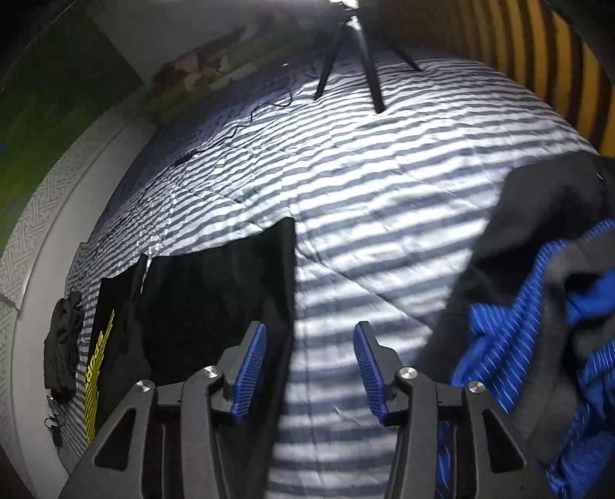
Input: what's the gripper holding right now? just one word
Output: nothing
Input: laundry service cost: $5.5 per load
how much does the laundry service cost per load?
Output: it costs $5.5 per load.
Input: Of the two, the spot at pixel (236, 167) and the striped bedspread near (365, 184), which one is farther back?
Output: spot at pixel (236, 167)
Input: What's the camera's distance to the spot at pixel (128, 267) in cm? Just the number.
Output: 32.2
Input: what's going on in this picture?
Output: an open two-fingered gripper is over a bed with a striped sheet, with dark clothes lying on both sides and a black tripod stand toward the back.
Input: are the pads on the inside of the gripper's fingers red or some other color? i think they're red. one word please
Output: blue
